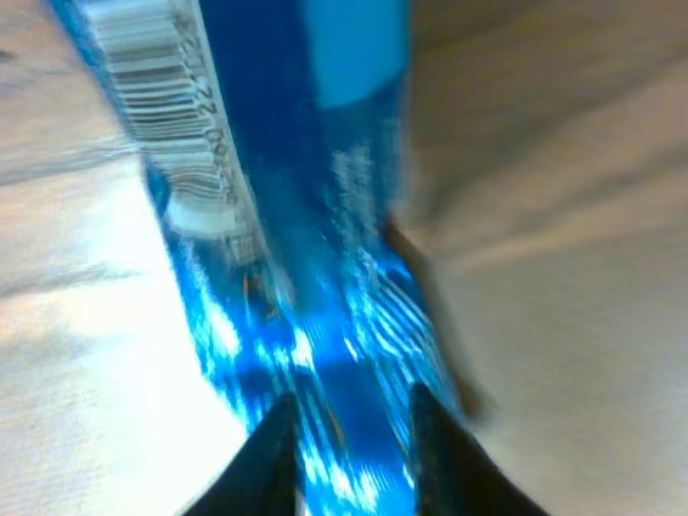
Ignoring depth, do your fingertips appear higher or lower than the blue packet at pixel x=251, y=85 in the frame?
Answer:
lower
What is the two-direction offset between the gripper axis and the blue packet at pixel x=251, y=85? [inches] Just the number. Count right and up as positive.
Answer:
-0.7, 2.5
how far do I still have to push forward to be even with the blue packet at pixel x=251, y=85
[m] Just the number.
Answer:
0.022
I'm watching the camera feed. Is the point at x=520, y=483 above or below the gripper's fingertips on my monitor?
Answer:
below
